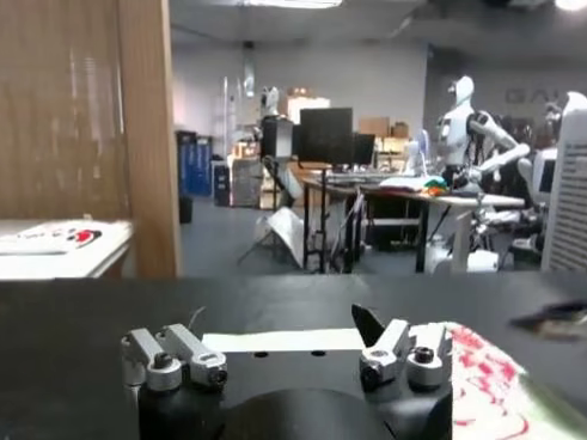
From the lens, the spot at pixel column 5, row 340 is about 422 millimetres away.
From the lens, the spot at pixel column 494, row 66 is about 6861 millimetres away.
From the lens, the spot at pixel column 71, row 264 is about 734 millimetres away.
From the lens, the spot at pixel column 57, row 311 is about 504 millimetres away.
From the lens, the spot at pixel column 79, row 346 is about 419 millimetres away.
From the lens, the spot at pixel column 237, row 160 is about 6267 millimetres away.
